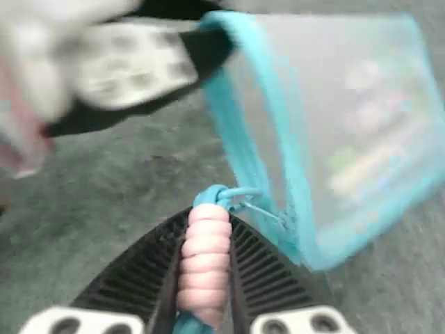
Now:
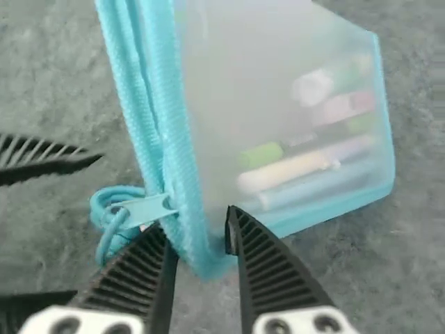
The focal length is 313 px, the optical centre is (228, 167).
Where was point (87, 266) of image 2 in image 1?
[168, 207]
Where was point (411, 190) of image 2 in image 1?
out of view
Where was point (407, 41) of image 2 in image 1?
out of view
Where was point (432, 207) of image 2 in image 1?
out of view
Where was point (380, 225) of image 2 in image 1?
[430, 279]
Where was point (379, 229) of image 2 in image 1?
[428, 282]
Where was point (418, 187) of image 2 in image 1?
out of view
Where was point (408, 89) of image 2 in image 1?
out of view
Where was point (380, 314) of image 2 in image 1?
out of view
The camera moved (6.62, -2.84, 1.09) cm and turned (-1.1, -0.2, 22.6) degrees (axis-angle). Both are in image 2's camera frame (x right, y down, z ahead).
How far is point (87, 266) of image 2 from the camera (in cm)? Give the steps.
In image 1: (168, 207)
Lens distortion: small
Without the rotation = (168, 207) rotated by (1.1, 0.2, -22.6) degrees = (188, 221)
Shift in x = 188 − 87 = 101 px
Pixels from centre = 188 − 228 = -40 px
Depth = (focal length × move right − pixels from centre × move ahead) / shift = (313 × 6.62 − (-40) × 1.09) / 101 = (2072.06 − (-43.6)) / 101 = 2115.66 / 101 = 20.9 cm
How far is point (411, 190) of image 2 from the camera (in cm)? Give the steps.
In image 1: out of view, so can't triangulate
Depth by eye ≈ 24.3 cm
